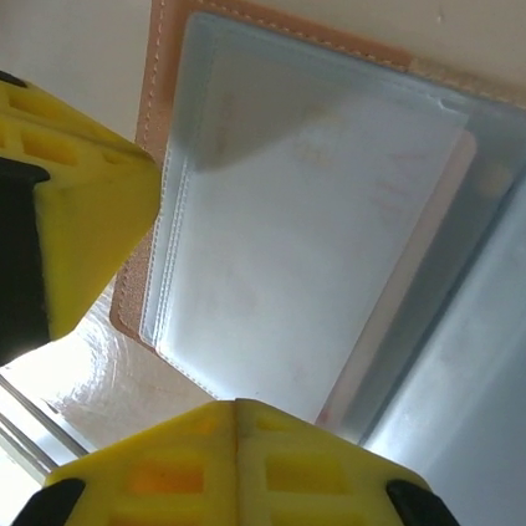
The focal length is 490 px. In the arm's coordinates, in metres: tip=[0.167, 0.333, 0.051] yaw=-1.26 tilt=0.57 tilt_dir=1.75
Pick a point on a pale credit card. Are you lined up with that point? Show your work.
Pale credit card: pixel (318, 239)
Where the gripper would land: (307, 345)
Error right in the image ≈ 0.000 m
Error up in the image ≈ 0.027 m
Image right, in the arm's axes = (cos(yaw), sin(yaw)) = (cos(-1.26), sin(-1.26)) = (0.306, -0.952)
Image up, in the arm's axes = (-sin(yaw), cos(yaw)) = (0.952, 0.306)
Move = error right * image right + error up * image up = 0.000 * (0.306, -0.952) + 0.027 * (0.952, 0.306) = (0.026, 0.008) m
Goal = tip + move = (0.167, 0.333) + (0.026, 0.008) = (0.193, 0.341) m
Length of the move = sqrt(0.026^2 + 0.008^2) = 0.027 m
Lined up (within 0.02 m)? 0.027 >= 0.02, so no
